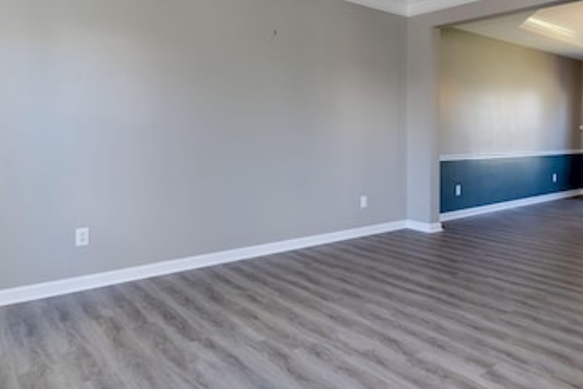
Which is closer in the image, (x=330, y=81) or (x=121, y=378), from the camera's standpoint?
(x=121, y=378)

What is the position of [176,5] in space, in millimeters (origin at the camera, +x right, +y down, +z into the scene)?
(-906, -1533, 3626)

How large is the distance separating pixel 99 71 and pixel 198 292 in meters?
1.73

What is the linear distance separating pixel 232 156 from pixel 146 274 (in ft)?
3.69

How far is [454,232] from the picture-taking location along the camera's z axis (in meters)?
5.10

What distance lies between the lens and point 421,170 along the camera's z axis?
5105 millimetres

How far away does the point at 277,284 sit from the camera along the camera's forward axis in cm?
354

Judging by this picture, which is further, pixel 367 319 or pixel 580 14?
pixel 580 14

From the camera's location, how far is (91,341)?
2.74 metres

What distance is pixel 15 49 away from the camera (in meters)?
3.13

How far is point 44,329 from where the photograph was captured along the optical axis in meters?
2.92

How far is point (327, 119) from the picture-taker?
4.59 m

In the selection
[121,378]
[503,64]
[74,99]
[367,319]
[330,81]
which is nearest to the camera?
[121,378]

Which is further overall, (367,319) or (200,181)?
(200,181)

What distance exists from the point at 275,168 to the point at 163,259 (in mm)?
1214

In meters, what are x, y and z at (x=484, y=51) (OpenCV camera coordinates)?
(2.85, -2.10, 6.06)

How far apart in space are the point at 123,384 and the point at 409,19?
15.1 ft

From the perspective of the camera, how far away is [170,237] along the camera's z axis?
12.6ft

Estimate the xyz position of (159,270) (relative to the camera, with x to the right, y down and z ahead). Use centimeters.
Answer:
(-99, 56, 383)

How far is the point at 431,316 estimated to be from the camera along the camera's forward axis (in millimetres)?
2828

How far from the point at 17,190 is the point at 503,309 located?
10.7 ft

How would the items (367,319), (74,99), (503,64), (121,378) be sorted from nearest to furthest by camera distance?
1. (121,378)
2. (367,319)
3. (74,99)
4. (503,64)

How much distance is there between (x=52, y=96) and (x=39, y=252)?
3.44ft
